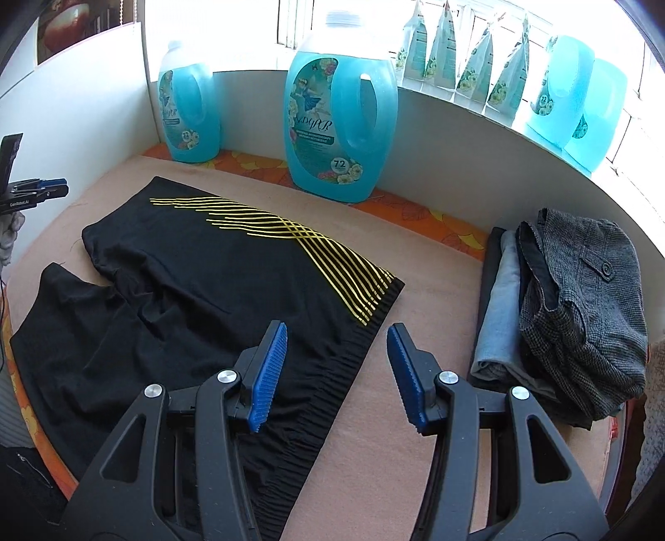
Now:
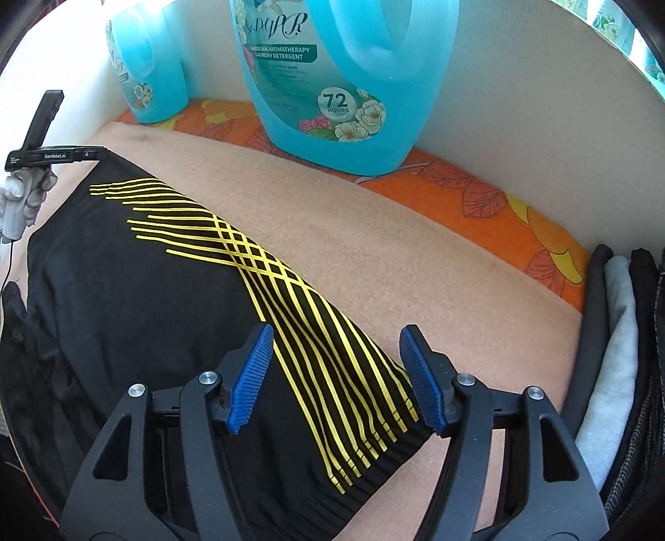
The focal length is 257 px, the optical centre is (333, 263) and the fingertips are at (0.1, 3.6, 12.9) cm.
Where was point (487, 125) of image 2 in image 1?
[413, 172]
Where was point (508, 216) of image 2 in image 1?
[430, 219]
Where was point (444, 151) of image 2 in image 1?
[390, 189]
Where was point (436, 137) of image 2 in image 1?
[385, 181]
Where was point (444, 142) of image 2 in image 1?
[390, 183]
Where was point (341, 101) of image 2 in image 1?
[342, 164]
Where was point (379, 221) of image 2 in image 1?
[364, 222]
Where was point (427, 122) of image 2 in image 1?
[381, 173]
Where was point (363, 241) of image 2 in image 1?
[356, 230]
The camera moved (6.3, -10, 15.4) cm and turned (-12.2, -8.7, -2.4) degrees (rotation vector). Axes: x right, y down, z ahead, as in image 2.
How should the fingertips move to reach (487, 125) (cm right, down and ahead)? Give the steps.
In image 1: (413, 172)
Lens distortion: too large to triangulate
Depth by eye ~ 15.3 cm
Right of the camera ~ 12.1 cm
Down from the camera ~ -10.8 cm
From the fingertips = (right, down, depth) - fingertips = (12.1, -10.8, 15.3) - (0.1, 3.6, 12.9) = (12.0, -14.4, 2.4) cm
Is that point where the fingertips would close? no
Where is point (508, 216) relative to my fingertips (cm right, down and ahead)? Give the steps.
In image 1: (430, 219)
Lens distortion: large, but it has little effect on this depth
Corrected for the turn = (430, 219) rotated by (12.2, 8.7, 2.4) degrees = (489, 159)
Disparity in y = 159 - 216 = -57 px
Pixels from centre = 159 - 263 = -104 px
Depth = (focal length * move down - pixels from centre * move ahead) / disparity = (257 * (-10) - (-104) * 15.4) / (-57) = (-2570 - (-1601.6)) / (-57) = -968.4 / (-57) = 17.0 cm
Right of the camera ~ 14.1 cm
Down from the camera ~ -3.8 cm
From the fingertips = (right, down, depth) - fingertips = (14.1, -3.8, 17.0) - (0.1, 3.6, 12.9) = (14.0, -7.4, 4.1) cm
Is that point where the fingertips would close? no
